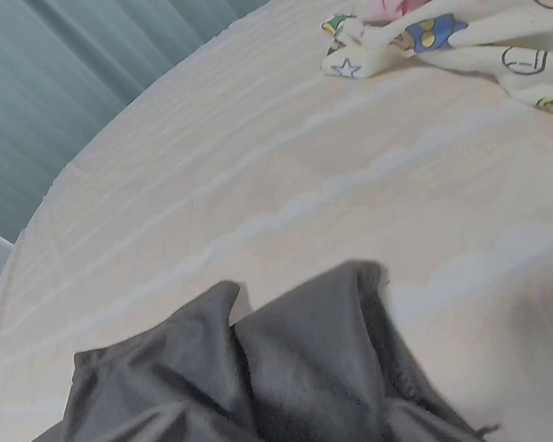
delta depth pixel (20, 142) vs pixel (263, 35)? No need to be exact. Something like 817 mm.
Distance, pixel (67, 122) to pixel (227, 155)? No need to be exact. 1613 mm
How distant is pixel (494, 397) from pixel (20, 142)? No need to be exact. I'd say 2107 mm.
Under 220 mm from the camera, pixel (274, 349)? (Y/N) Y
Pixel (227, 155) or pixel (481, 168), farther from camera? Pixel (227, 155), by depth.
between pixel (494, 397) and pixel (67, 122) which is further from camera I'd go with pixel (67, 122).
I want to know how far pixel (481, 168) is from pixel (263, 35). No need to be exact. Around 525 mm.
